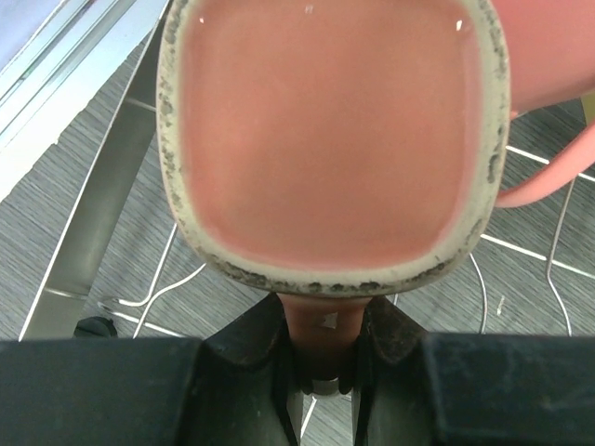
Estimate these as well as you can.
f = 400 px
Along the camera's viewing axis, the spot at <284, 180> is 2.9 inches out.
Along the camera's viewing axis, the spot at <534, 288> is 8.0 inches out.
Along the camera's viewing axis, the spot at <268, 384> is 2.5 inches out.
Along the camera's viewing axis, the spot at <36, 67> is 9.8 inches out.
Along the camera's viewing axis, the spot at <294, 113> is 2.9 inches out.
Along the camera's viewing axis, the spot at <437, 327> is 8.1 inches out.
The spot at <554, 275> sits 8.0 inches from the camera.
